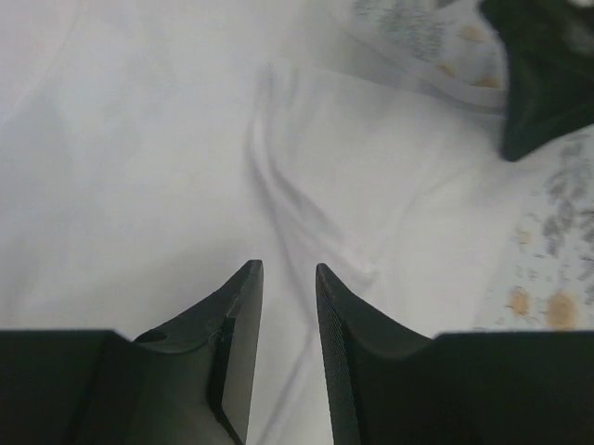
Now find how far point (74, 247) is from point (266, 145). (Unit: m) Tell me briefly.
The segment joining point (266, 145) and point (74, 247) has a length of 0.130 metres.
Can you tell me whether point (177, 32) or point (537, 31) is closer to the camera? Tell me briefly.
Of point (177, 32) and point (537, 31), nearest the camera position is point (537, 31).
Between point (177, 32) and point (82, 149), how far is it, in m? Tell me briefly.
The direct distance between point (82, 149) and point (177, 32) works out to 0.094 metres.
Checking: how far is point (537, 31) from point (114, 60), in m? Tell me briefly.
The direct distance between point (537, 31) and point (114, 60) works out to 0.227 metres.
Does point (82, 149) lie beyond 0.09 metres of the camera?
yep
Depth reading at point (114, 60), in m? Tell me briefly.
In camera coordinates, point (114, 60) has a depth of 0.219 metres.
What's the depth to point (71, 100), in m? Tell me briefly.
The camera sees point (71, 100) at a depth of 0.213 metres.
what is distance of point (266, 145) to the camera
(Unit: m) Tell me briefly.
From where the picture was taken, point (266, 145) is about 0.235 metres away.
